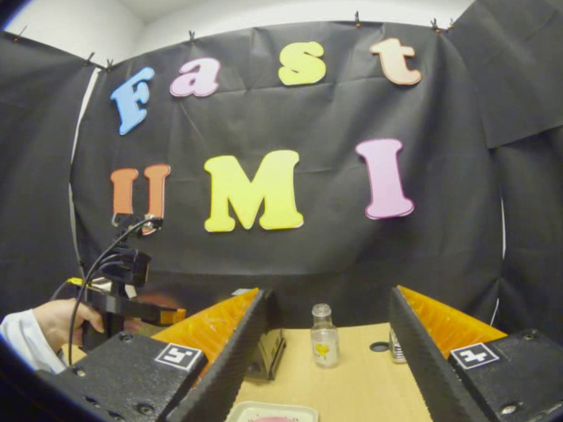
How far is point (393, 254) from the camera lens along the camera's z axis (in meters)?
0.78

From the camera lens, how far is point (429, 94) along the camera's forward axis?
2.518 feet

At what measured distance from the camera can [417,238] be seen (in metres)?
0.77

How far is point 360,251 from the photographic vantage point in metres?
0.80

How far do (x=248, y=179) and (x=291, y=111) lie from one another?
0.33 meters

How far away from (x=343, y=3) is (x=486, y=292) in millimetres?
1822

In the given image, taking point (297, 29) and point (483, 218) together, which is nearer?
point (483, 218)

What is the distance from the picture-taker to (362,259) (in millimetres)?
799

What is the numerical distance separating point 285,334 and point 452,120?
1.05 m

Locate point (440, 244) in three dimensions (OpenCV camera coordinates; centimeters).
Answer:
(54.3, 14.4, 74.8)

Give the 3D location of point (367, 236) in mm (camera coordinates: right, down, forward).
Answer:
(282, 99, 798)

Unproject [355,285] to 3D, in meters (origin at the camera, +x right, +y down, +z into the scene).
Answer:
(0.239, 0.292, 0.797)

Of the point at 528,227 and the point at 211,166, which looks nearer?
the point at 528,227

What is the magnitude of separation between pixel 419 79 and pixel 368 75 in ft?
0.73

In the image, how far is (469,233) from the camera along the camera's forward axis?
0.72 meters

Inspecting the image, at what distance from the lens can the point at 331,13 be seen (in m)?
0.92

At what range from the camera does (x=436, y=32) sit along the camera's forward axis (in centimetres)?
78.1

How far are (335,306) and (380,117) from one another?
0.80m

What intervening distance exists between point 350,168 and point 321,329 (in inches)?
23.49

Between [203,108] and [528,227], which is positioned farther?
[203,108]

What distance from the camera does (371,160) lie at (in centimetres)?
81.5
